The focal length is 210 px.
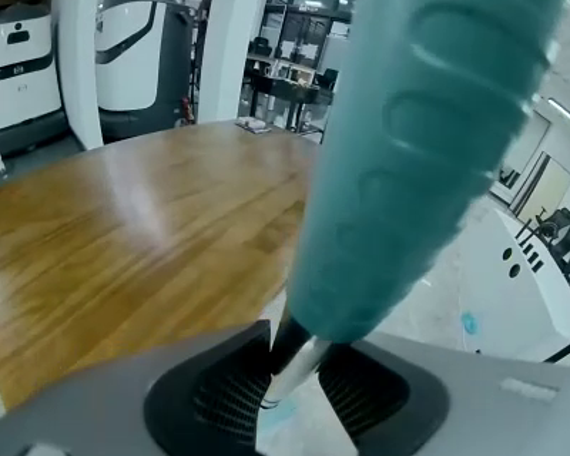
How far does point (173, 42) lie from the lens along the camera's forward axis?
3.748 ft

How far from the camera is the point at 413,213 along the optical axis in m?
0.043

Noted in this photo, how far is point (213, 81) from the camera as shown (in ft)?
4.275

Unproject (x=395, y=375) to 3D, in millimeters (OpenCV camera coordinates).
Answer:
(32, 44, 53)

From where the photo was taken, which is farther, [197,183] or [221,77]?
[221,77]

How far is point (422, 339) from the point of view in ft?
3.536

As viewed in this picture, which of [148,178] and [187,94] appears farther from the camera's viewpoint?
[187,94]

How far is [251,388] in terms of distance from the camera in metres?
0.073

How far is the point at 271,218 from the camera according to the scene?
1.316 ft

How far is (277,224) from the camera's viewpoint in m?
0.391

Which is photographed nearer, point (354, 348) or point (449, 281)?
point (354, 348)

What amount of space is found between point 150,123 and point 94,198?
1.452 metres

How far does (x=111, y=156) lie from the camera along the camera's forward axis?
0.431 meters

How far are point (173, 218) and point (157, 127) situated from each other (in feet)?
5.161

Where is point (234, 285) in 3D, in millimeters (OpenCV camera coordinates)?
(-68, 77, 279)

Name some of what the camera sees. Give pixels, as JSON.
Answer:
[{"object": "teal handle", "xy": [432, 103]}]

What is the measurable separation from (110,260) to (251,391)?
0.952ft

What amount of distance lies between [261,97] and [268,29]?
19.646 ft
